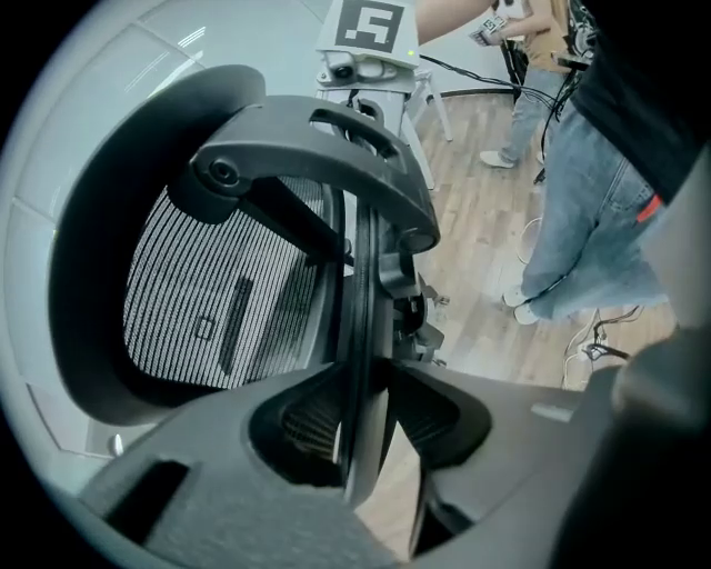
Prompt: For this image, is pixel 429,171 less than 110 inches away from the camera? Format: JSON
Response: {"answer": true}

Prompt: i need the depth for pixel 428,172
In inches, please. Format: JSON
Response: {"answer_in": 45.0}

